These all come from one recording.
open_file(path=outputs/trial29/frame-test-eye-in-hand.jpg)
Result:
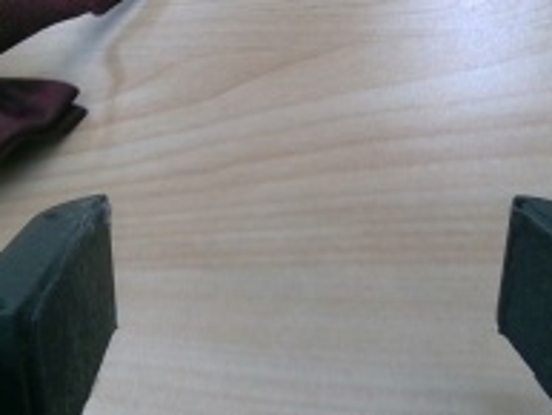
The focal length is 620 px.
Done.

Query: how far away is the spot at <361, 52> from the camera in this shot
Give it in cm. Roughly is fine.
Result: 20 cm
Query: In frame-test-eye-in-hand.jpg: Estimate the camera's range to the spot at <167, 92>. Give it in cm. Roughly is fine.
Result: 20 cm
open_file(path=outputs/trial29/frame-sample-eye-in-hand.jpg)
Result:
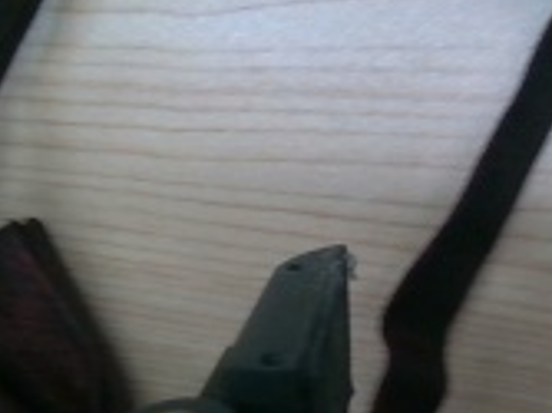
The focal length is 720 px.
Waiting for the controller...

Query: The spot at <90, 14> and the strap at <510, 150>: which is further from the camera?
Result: the spot at <90, 14>
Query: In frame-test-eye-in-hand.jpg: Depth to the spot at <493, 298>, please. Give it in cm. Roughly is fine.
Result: 14 cm
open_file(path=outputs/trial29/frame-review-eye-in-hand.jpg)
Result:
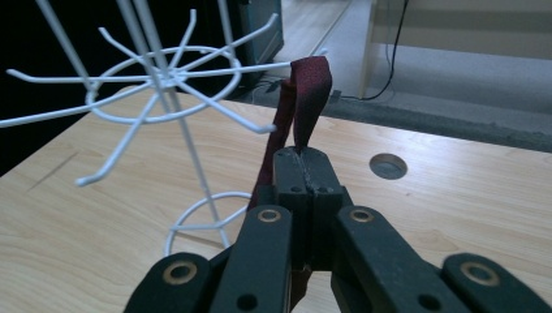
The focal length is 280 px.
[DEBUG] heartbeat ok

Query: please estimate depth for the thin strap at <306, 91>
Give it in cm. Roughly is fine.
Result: 10 cm
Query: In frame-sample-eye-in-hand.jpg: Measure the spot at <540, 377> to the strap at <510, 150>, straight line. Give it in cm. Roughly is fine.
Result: 4 cm
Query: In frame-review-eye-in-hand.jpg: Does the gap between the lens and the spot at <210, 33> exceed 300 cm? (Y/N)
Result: N
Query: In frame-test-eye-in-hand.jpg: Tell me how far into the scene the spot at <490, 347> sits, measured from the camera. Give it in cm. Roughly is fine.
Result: 13 cm
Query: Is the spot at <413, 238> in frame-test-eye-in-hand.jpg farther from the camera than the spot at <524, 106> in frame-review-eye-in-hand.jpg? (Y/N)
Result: N
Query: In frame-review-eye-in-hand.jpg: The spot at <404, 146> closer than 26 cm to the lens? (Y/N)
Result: N
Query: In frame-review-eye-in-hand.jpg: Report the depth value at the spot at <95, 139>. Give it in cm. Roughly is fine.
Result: 49 cm
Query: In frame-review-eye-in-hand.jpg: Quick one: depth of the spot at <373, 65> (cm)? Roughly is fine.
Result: 163 cm
